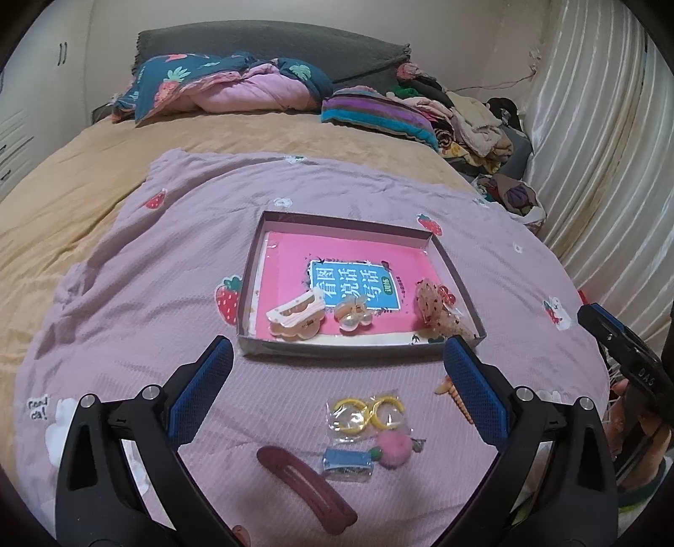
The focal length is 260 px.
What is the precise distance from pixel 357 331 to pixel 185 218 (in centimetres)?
32.5

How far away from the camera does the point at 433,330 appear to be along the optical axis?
33.2cm

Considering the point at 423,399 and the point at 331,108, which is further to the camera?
the point at 331,108

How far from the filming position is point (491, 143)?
1.423 metres

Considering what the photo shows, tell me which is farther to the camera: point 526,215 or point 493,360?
point 526,215

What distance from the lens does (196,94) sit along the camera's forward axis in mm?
830

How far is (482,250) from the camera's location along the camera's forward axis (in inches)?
20.29

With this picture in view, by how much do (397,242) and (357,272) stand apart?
12.2 centimetres

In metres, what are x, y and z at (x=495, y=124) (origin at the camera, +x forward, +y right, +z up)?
(1.474, 1.209, 1.093)

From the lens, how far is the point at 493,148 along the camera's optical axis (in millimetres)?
1453

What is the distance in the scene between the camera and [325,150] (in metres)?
0.764

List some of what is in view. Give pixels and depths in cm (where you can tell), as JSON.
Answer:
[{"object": "blue packet", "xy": [348, 463], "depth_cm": 17.7}, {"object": "pink pompom", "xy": [394, 450], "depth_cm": 18.7}, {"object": "pearl clip", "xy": [352, 316], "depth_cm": 29.8}, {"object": "shallow box", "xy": [358, 351], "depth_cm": 26.1}, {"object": "tan sheet", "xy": [84, 177]}, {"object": "dark red barrette", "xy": [306, 484], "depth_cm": 17.0}]

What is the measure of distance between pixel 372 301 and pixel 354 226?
0.144 m

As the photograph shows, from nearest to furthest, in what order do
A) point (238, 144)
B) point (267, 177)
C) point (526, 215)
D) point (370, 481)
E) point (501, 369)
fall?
point (370, 481) → point (501, 369) → point (267, 177) → point (238, 144) → point (526, 215)

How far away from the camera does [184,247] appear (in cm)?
32.9

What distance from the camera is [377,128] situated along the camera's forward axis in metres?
1.085

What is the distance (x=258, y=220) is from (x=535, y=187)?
2028 mm

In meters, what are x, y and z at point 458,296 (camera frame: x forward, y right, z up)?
(0.366, 0.188, -0.042)
